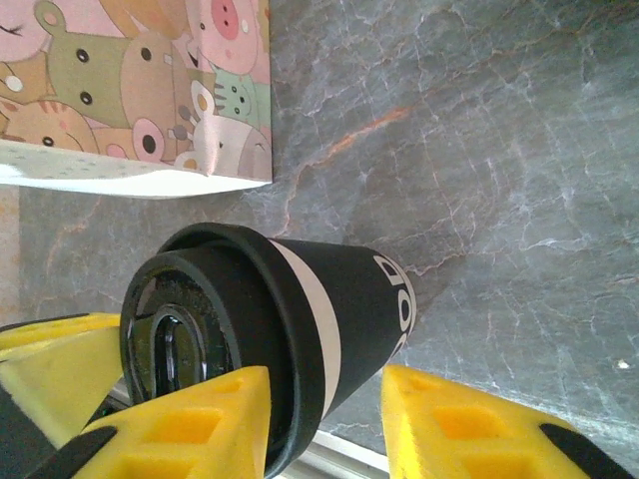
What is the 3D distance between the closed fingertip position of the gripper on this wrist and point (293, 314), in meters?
0.022

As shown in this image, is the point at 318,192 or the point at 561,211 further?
the point at 318,192

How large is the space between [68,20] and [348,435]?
25.2 cm

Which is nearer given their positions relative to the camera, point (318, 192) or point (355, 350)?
point (355, 350)

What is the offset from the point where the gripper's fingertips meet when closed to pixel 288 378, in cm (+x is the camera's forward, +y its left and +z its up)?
(1.3, 1.0, -0.4)

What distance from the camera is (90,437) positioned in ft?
0.199

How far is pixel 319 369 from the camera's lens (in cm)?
11.1

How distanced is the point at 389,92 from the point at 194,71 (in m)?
0.108

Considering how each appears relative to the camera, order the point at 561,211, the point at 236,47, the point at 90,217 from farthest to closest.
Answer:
the point at 90,217 > the point at 236,47 > the point at 561,211

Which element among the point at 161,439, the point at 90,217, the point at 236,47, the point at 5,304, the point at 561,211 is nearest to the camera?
the point at 161,439

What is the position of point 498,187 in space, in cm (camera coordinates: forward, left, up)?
(18.3, -8.2, 2.3)

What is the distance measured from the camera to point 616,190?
6.19 inches

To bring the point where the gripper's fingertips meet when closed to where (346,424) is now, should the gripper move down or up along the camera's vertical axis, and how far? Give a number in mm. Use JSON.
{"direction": "down", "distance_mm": 78}

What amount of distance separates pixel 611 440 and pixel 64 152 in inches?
9.98

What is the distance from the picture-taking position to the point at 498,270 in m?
0.184

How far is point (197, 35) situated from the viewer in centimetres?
21.5

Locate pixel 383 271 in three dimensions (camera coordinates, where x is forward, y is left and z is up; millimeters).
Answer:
(182, -28, -17)

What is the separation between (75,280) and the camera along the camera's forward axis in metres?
0.441

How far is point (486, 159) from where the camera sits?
186 millimetres

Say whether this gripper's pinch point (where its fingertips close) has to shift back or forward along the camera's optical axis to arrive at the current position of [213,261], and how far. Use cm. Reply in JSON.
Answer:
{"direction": "forward", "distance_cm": 2.1}

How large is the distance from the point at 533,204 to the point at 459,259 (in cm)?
4.2

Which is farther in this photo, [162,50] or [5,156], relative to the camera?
[162,50]

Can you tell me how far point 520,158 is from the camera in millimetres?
177

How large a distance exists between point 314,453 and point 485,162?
0.668ft

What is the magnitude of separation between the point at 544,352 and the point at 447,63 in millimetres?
146

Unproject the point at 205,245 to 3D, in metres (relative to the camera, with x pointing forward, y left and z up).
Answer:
(0.132, 0.040, -0.003)

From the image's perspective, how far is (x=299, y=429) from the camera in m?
0.106
